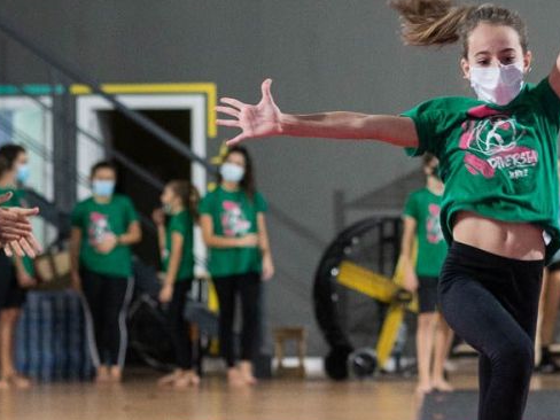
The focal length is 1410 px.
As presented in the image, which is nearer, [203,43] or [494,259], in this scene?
[494,259]

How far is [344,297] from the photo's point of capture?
36.9 ft

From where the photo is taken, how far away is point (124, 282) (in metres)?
10.1

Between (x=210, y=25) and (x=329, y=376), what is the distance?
311 centimetres

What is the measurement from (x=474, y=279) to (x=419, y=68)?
7911 millimetres

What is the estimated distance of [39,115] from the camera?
11574 mm

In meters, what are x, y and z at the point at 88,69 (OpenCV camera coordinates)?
(-1.55, -1.14, 11.60)

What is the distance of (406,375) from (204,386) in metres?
1.57

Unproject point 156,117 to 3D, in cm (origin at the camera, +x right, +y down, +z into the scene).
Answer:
(-116, -87, 1345)

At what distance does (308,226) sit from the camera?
37.6 feet

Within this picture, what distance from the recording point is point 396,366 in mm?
10458

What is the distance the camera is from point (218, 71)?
1156 centimetres

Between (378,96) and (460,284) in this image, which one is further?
(378,96)

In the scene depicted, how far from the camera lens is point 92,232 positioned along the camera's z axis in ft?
32.8

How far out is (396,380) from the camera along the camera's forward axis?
10054 millimetres

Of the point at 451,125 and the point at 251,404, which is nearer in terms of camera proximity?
the point at 451,125

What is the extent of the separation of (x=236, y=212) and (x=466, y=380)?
6.60ft

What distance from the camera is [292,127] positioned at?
3.61 m

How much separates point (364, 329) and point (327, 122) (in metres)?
7.73

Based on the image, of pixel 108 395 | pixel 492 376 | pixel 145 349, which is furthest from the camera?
pixel 145 349

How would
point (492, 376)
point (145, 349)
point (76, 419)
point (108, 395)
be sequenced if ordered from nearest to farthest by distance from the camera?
point (492, 376) < point (76, 419) < point (108, 395) < point (145, 349)

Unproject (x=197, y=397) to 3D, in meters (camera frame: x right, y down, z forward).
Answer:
(-0.51, 1.18, 8.94)

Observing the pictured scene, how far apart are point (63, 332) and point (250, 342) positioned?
1.45 m
